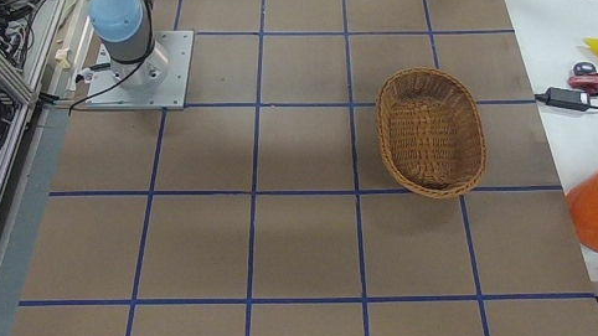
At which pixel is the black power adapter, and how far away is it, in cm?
(555, 94), 126.1 cm
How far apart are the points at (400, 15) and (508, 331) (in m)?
0.857
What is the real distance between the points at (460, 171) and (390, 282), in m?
0.304
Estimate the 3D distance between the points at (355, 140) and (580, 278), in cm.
56.4
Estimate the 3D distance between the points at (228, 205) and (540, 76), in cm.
95.5
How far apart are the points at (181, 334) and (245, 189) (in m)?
0.330
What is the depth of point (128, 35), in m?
1.041
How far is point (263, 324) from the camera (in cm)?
92.7
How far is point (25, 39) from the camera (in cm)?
212.8
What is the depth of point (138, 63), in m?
1.129
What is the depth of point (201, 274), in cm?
97.6
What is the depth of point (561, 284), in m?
0.955
